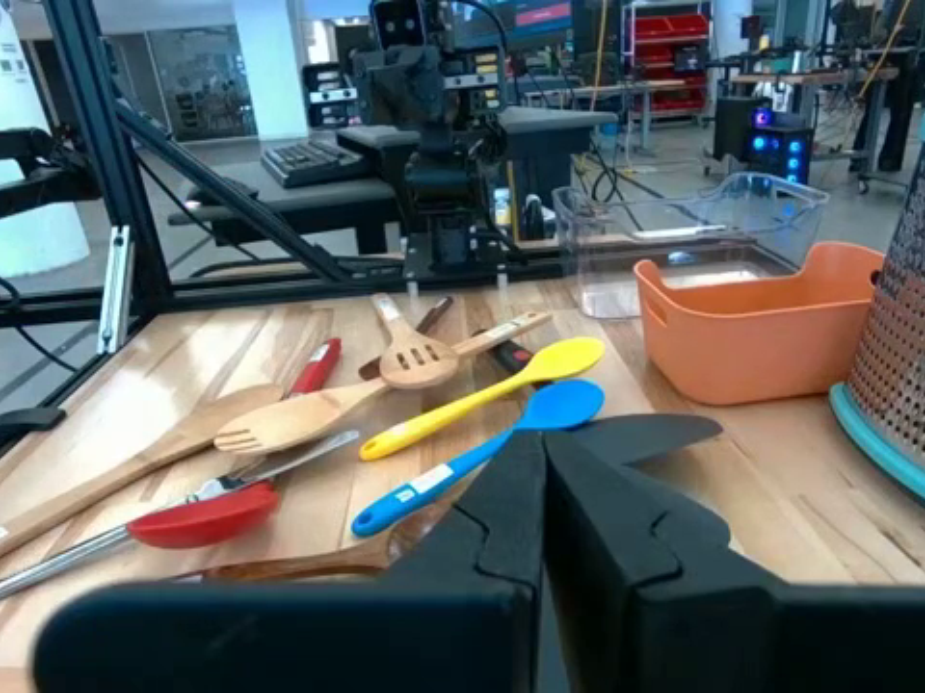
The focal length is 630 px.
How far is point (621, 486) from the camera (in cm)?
8.0
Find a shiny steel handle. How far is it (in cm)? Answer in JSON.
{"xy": [103, 539], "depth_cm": 36.3}
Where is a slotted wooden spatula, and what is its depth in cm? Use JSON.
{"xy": [419, 362], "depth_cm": 49.1}
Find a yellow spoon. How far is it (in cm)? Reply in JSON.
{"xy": [569, 357], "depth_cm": 48.4}
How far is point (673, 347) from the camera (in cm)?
47.4
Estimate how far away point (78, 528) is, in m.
0.39
